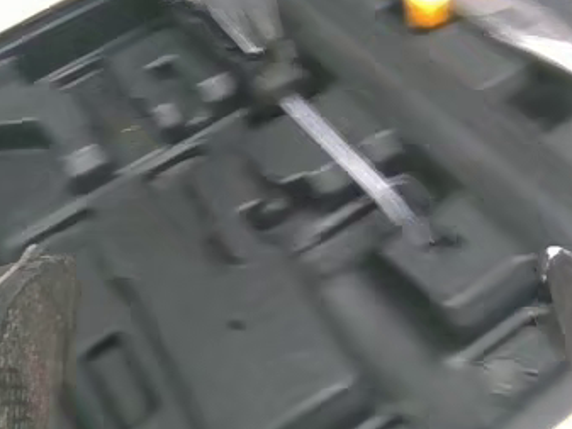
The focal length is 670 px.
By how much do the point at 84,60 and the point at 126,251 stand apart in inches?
4.04

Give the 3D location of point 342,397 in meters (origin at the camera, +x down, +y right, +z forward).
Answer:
(0.047, 0.014, 0.169)

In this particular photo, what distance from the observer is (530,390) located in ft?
0.527

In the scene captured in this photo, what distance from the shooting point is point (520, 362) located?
169 mm

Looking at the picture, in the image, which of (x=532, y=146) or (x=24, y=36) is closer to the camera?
(x=532, y=146)

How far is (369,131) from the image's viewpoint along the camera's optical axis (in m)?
0.219

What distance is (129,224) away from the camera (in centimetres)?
21.1

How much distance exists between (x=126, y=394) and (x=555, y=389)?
10.9 cm

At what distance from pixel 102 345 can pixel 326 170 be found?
0.282ft

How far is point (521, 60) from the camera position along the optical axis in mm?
226

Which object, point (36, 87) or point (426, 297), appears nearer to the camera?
point (426, 297)

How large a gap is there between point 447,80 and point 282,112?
0.182ft

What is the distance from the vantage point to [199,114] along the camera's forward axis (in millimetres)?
236

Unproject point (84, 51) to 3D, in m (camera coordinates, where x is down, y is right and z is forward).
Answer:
(-0.066, -0.082, 0.270)

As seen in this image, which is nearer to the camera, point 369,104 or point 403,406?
point 403,406

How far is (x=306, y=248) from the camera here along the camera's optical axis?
0.651ft

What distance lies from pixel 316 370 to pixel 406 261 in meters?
0.040

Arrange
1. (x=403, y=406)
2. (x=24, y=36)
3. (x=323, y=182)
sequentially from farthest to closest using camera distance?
(x=24, y=36) → (x=323, y=182) → (x=403, y=406)

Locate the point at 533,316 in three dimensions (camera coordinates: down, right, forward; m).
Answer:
(0.027, 0.066, 0.179)

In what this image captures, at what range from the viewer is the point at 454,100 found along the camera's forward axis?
21.4cm

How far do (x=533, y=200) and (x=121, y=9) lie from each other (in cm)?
17.8

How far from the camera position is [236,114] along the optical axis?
0.780 ft

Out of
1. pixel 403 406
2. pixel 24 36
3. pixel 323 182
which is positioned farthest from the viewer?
pixel 24 36
